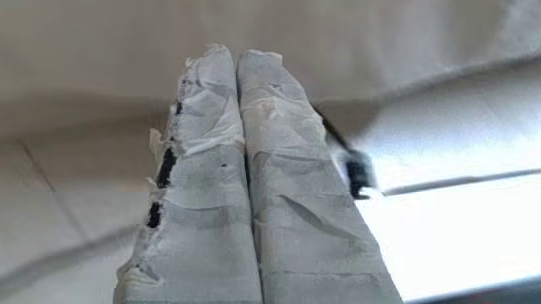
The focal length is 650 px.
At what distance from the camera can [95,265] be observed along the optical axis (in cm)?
74.8

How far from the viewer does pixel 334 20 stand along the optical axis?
0.491 meters

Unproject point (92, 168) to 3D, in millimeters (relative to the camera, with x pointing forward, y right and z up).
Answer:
(772, -216, -20)

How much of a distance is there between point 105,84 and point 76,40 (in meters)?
0.072

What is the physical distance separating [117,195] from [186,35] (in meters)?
0.364

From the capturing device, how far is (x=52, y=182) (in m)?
0.756

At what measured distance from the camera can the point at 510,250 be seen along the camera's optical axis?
606 mm

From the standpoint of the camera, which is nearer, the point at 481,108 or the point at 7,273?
the point at 7,273

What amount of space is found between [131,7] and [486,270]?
0.381 meters

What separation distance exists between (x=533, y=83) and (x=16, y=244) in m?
0.687

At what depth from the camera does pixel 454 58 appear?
0.592 m

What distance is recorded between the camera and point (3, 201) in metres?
0.736

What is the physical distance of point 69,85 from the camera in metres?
0.489

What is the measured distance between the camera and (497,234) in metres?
0.608

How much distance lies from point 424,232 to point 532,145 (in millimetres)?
354

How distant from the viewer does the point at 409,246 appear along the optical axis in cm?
58.4

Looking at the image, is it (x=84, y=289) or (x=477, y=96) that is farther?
(x=477, y=96)

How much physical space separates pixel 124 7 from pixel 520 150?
61.9cm

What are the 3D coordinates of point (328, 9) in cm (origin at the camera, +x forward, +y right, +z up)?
(47.6, 4.1, 10.3)

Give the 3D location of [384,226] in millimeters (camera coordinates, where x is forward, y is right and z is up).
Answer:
(596, 97, -64)
